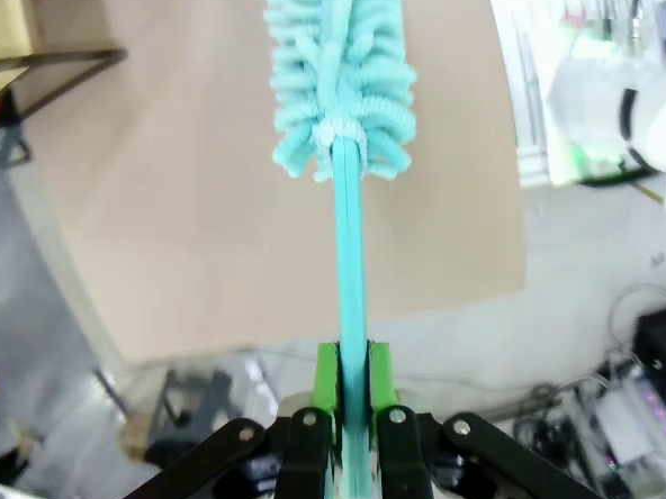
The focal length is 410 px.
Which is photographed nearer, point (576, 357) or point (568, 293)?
point (568, 293)

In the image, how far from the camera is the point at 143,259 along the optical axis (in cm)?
50.2

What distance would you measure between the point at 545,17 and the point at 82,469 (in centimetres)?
350.8

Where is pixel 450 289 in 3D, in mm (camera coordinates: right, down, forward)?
(145, 49, 491)

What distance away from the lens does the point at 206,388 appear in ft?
5.597

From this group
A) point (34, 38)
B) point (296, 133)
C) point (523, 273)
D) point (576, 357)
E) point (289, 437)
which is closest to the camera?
point (289, 437)

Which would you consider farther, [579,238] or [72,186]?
[579,238]

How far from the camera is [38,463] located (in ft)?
8.149

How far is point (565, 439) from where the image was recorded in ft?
4.694

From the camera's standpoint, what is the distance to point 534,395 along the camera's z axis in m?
1.678

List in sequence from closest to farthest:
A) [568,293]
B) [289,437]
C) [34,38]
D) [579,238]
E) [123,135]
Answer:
[289,437] → [34,38] → [123,135] → [579,238] → [568,293]

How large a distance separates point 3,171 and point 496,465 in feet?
6.717

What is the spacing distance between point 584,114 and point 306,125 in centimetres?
44.6

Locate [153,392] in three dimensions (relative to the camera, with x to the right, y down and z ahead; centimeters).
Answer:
(-93.3, 74.0, 189.4)

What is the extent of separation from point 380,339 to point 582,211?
924mm

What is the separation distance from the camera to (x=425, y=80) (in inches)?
15.33

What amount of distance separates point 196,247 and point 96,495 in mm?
3342

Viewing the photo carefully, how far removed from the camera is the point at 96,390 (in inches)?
76.64

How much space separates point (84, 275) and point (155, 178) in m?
0.207

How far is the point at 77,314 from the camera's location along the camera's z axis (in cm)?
172.3

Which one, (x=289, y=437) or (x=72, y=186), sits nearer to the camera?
(x=289, y=437)

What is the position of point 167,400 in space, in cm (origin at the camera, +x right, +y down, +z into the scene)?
(-76.7, 69.4, 169.1)

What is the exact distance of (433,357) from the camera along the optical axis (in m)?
1.615
